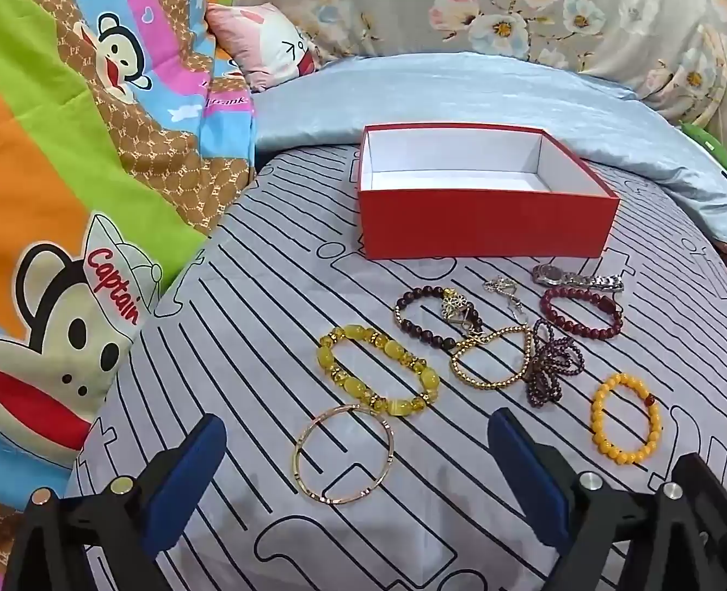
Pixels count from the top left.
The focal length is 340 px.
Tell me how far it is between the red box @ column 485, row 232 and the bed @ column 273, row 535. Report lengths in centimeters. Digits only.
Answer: 25.7
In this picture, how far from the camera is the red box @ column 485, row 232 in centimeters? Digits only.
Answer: 25.5
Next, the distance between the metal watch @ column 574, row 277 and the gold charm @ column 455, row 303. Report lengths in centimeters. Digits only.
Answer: 11.5
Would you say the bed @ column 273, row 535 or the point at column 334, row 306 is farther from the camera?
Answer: point at column 334, row 306
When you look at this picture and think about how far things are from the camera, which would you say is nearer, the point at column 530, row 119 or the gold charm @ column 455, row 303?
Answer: gold charm @ column 455, row 303
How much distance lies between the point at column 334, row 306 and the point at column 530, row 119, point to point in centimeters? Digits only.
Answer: 48.6
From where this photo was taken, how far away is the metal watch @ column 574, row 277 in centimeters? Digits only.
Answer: 24.3
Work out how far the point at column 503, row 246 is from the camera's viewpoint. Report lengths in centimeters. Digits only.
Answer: 26.5
